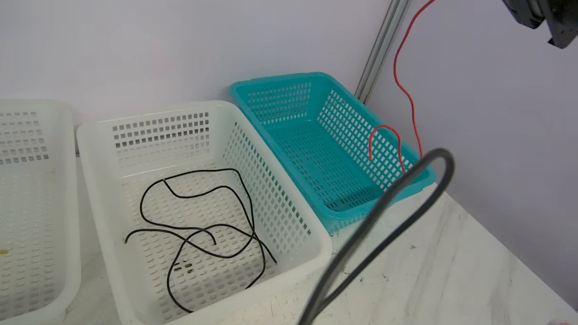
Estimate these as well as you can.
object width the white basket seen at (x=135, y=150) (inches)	10.4
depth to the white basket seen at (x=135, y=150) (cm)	55.1
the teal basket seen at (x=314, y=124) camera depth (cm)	78.1
